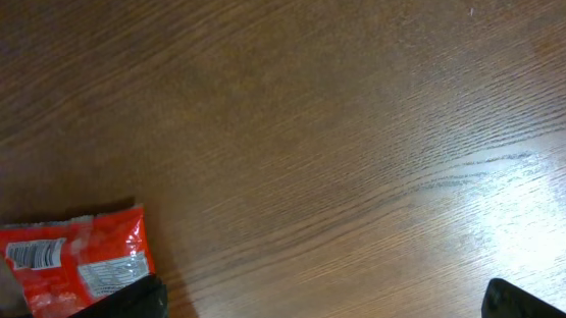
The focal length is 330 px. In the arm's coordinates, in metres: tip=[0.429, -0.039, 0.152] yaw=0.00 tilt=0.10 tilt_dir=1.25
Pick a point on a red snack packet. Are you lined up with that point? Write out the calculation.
Red snack packet: pixel (75, 259)
Going straight down, the gripper lands at: (317, 150)
Offset right in the picture ≈ -0.176 m
Offset up in the picture ≈ -0.073 m
Picture right, in the arm's axes = (cos(yaw), sin(yaw)) = (cos(0.00), sin(0.00)) = (1.000, 0.000)
Picture up, in the arm's axes = (-sin(yaw), cos(yaw)) = (0.000, 1.000)
Move = offset right × picture right + offset up × picture up = -0.176 × (1.000, 0.000) + (-0.073) × (0.000, 1.000) = (-0.176, -0.073) m
Target = tip + move = (0.429, -0.039) + (-0.176, -0.073) = (0.253, -0.112) m
Length of the move = √((-0.176)² + (-0.073)²) = 0.191 m
Lined up (within 0.02 m)? 0.191 ≥ 0.02, so no
